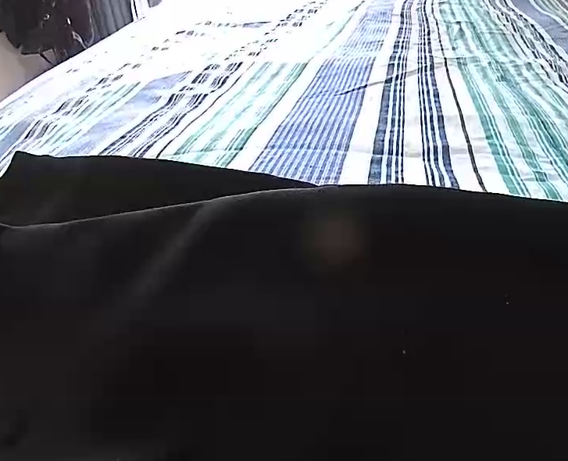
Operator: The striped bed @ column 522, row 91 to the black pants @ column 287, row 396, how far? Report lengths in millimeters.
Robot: Best guess: 380 mm.
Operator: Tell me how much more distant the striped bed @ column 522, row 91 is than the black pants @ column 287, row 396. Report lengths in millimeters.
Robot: Approximately 264 mm.
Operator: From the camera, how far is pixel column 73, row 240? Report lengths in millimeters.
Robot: About 181 mm from the camera.
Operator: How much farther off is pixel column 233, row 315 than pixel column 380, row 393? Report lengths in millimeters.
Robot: That's about 20 mm.
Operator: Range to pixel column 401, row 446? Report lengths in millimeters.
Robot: I'd say 109 mm.
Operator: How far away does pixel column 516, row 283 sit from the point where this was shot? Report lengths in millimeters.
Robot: 135 mm.
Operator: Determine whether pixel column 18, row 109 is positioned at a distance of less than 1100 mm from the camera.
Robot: Yes
